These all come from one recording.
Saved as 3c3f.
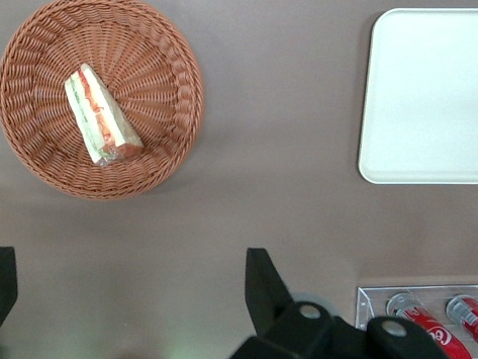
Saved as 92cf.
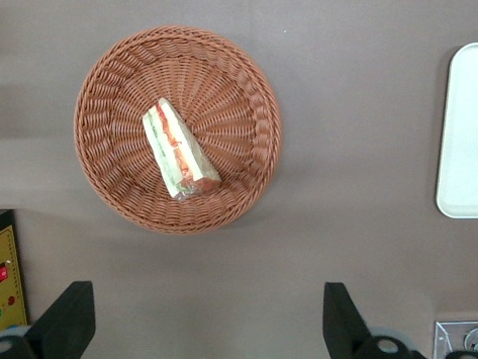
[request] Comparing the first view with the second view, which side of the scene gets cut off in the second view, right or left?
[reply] right
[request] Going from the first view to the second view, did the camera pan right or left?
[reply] left
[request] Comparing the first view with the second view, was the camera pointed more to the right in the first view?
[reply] yes
